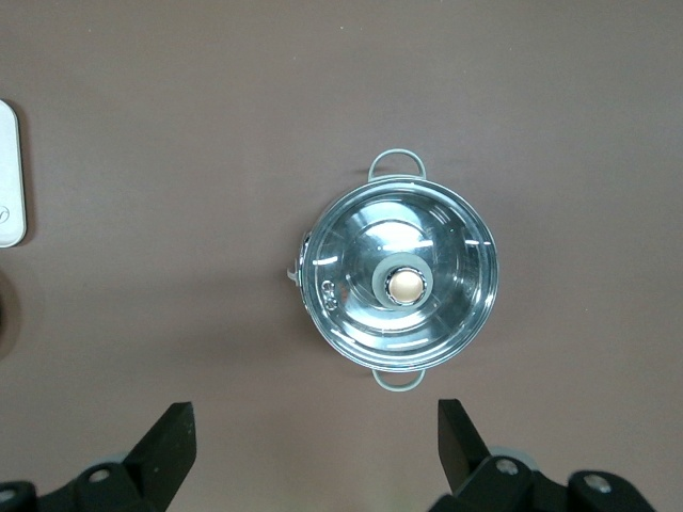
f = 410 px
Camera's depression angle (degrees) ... 83 deg
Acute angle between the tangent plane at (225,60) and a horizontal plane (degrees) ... 0 deg
